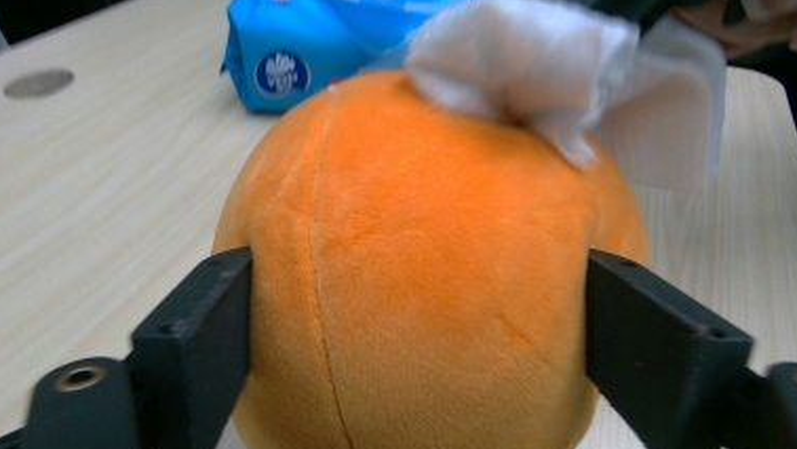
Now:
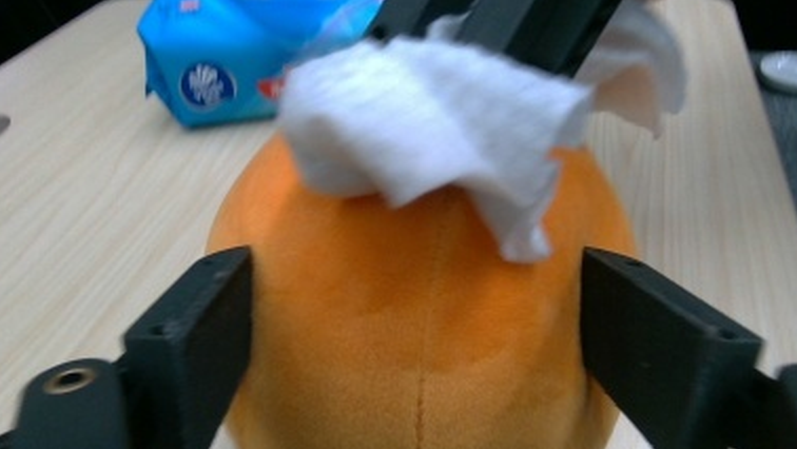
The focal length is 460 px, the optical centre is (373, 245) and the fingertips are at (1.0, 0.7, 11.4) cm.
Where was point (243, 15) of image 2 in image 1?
[331, 14]
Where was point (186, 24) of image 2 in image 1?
[275, 13]
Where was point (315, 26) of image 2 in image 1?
[399, 35]
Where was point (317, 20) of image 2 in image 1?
[402, 29]
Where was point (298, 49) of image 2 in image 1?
[378, 54]
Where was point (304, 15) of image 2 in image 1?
[391, 23]
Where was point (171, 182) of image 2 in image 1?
[232, 159]
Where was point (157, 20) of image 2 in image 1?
[247, 4]
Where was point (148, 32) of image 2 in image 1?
[237, 14]
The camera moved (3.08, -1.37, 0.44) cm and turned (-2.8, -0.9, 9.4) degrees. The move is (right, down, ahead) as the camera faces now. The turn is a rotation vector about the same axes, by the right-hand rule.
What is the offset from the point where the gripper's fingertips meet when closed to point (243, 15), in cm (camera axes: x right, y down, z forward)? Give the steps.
In image 1: (331, 14)
Lens distortion: small
With the camera's turn undone = (331, 14) rotated by (2.8, 0.9, -9.4) degrees = (297, -5)
Disparity in x = 297 - 243 = 54 px
Pixels from centre = 297 - 373 = -76 px
Depth = (focal length * move right - pixels from centre * move ahead) / disparity = (460 * 3.08 - (-76) * 0.44) / 54 = (1416.8 - (-33.44)) / 54 = 1450.24 / 54 = 26.9 cm
Right of the camera = (x - centre x) * depth / focal length = (243 - 373) * 26.9 / 460 = -7.6 cm
Down from the camera = (y - centre y) * depth / focal length = (15 - 245) * 26.9 / 460 = -13.4 cm
From the fingertips = (right, down, depth) - fingertips = (-7.6, -13.4, 26.9) - (1.0, 0.7, 11.4) = (-8.6, -14.1, 15.5) cm
Would the fingertips close on that exact spot? no
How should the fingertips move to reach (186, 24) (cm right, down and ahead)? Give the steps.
In image 1: (275, 13)
Lens distortion: small
With the camera's turn undone = (275, 13) rotated by (2.8, 0.9, -9.4) degrees = (241, 4)
Disparity in x = 241 - 186 = 55 px
Pixels from centre = 241 - 373 = -132 px
Depth = (focal length * move right - pixels from centre * move ahead) / disparity = (460 * 3.08 - (-132) * 0.44) / 55 = (1416.8 - (-58.08)) / 55 = 1474.88 / 55 = 26.8 cm
Right of the camera ≈ -11.0 cm
Down from the camera ≈ -13.1 cm
From the fingertips = (right, down, depth) - fingertips = (-11.0, -13.1, 26.8) - (1.0, 0.7, 11.4) = (-12.0, -13.8, 15.4) cm
Would the fingertips close on that exact spot? no
